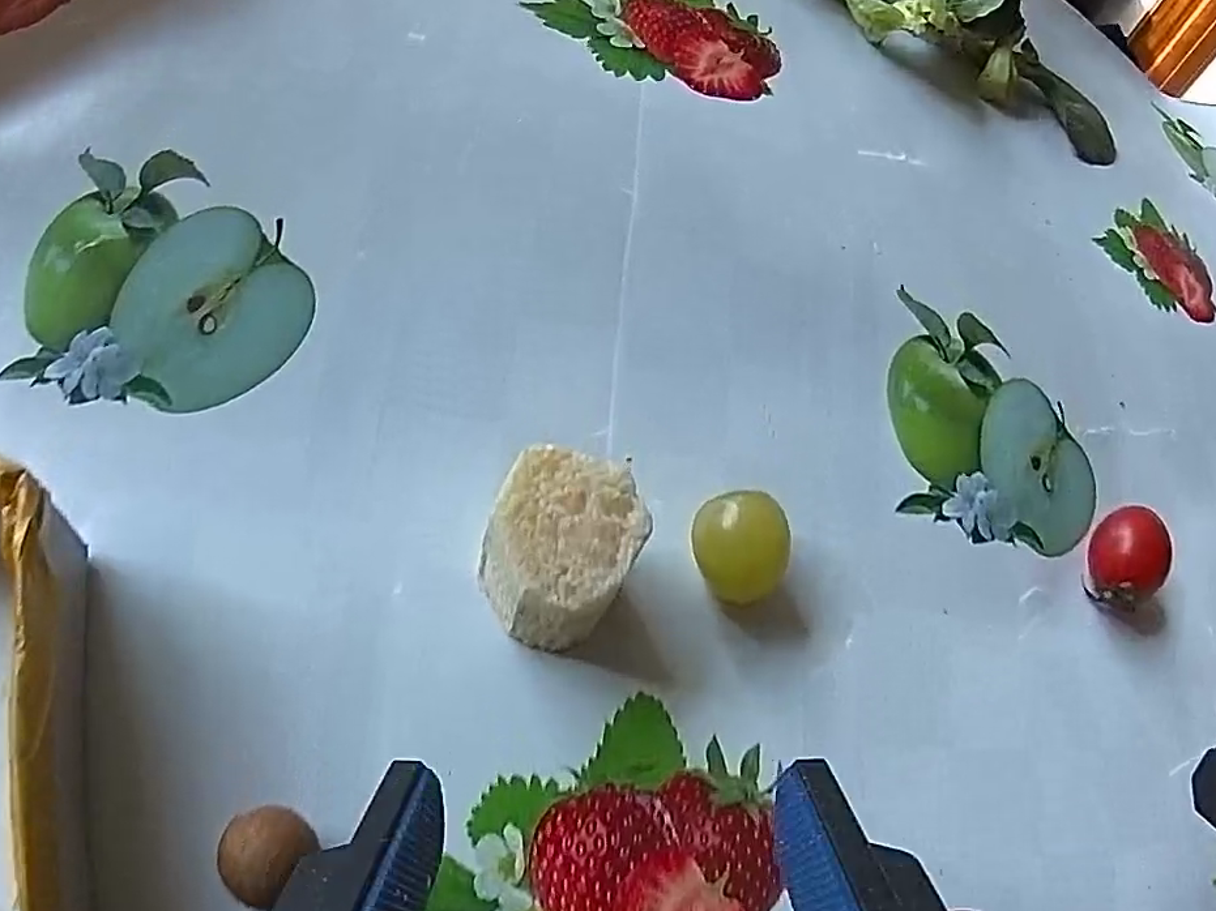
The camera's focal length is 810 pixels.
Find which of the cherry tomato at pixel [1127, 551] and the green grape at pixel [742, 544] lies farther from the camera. The cherry tomato
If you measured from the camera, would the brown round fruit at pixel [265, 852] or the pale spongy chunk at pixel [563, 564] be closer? The brown round fruit
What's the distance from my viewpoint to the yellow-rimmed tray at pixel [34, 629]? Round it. Approximately 12 centimeters
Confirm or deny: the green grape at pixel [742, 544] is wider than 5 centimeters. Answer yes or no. No
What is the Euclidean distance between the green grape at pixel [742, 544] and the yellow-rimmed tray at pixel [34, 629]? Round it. Approximately 15 centimeters
